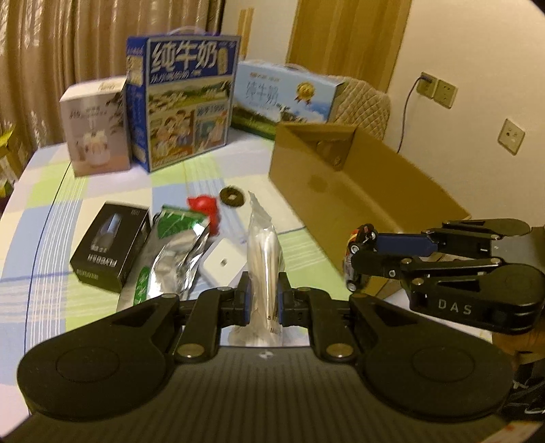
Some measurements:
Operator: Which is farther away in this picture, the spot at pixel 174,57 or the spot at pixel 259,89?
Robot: the spot at pixel 259,89
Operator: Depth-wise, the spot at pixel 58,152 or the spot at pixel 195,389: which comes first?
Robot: the spot at pixel 195,389
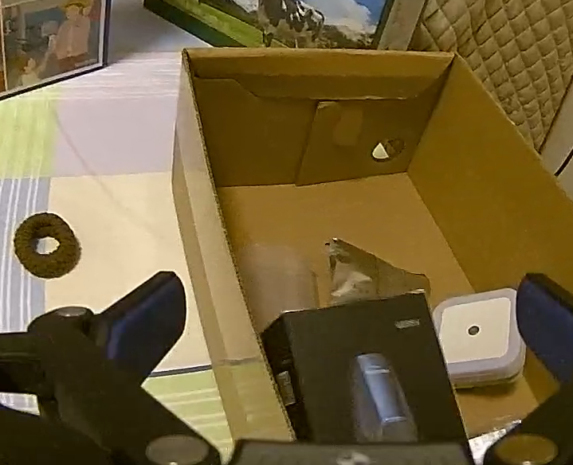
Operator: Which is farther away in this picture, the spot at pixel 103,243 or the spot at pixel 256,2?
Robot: the spot at pixel 256,2
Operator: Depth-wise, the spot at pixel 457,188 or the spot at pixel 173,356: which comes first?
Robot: the spot at pixel 173,356
